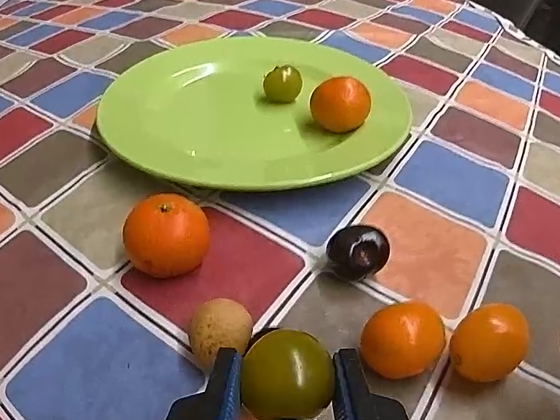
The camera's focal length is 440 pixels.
<question>From what you can see on screen, is the tan round fruit at [221, 323] up or down from the tangerine at [165, 229]?</question>
<answer>Down.</answer>
<question>Is the tangerine at [165, 229] wider than 2 centimeters in width? Reply YES or NO.</question>
<answer>YES.</answer>
<question>Assuming the camera doesn't move, which way should the tangerine at [165, 229] be pushed sideways so it sits in the horizontal centre of the image?</question>
<answer>Right.</answer>
